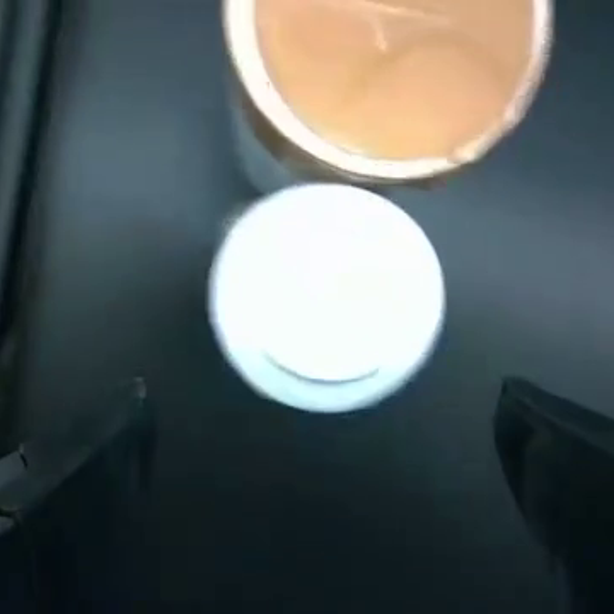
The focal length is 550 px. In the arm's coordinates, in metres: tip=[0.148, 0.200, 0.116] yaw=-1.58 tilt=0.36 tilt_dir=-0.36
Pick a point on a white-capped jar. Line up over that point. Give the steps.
White-capped jar: at (324, 297)
Where the gripper would land: (323, 406)
Offset right in the picture ≈ 0.000 m
Offset up in the picture ≈ 0.022 m
Picture right, in the arm's axes = (cos(yaw), sin(yaw)) = (cos(-1.58), sin(-1.58)) = (-0.009, -1.000)
Picture up, in the arm's axes = (-sin(yaw), cos(yaw)) = (1.000, -0.009)
Move = offset right × picture right + offset up × picture up = 0.000 × (-0.009, -1.000) + 0.022 × (1.000, -0.009) = (0.022, 0.000) m
Goal = tip + move = (0.148, 0.200) + (0.022, 0.000) = (0.170, 0.200) m
Length of the move = √(0.022² + 0.000²) = 0.022 m
Lined up before the move (within 0.02 m)? 0.022 ≥ 0.02, so no
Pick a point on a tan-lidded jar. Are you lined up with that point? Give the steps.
Tan-lidded jar: at (389, 77)
Where the gripper would land: (323, 406)
Offset right in the picture ≈ 0.010 m
Offset up in the picture ≈ 0.063 m
Picture right, in the arm's axes = (cos(yaw), sin(yaw)) = (cos(-1.58), sin(-1.58)) = (-0.009, -1.000)
Picture up, in the arm's axes = (-sin(yaw), cos(yaw)) = (1.000, -0.009)
Move = offset right × picture right + offset up × picture up = 0.010 × (-0.009, -1.000) + 0.063 × (1.000, -0.009) = (0.063, -0.011) m
Goal = tip + move = (0.148, 0.200) + (0.063, -0.011) = (0.211, 0.189) m
Length of the move = √(0.063² + (-0.011)²) = 0.064 m
Lined up (within 0.02 m)? 0.064 ≥ 0.02, so no
